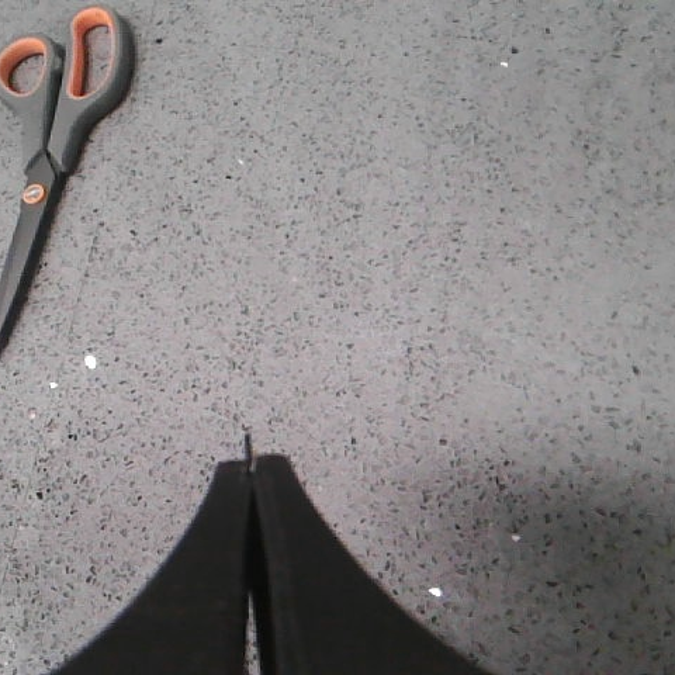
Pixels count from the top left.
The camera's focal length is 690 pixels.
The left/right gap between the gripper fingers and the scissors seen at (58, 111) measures 9.5 centimeters left.
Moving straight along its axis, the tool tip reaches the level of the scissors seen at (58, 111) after 25.8 centimeters.
